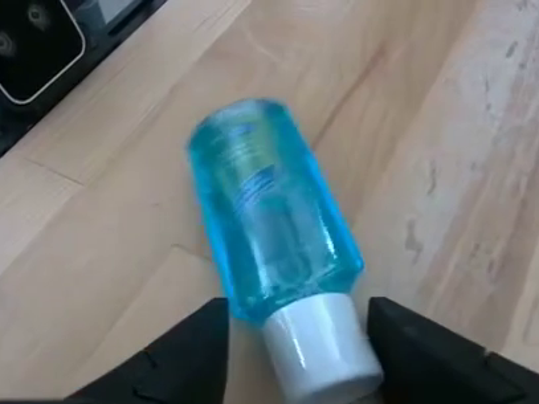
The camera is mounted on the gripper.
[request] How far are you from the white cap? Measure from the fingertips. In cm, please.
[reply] 1.9 cm
